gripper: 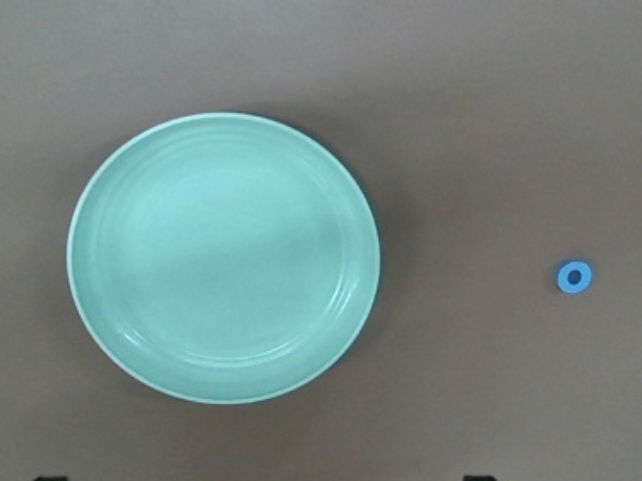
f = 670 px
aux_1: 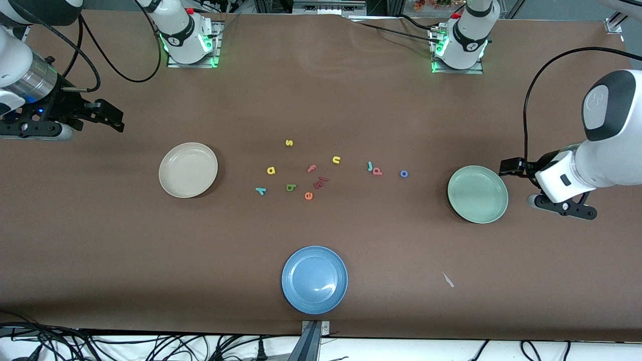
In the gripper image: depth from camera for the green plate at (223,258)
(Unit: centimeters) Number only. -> 44.1
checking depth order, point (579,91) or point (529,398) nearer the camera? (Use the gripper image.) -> point (579,91)
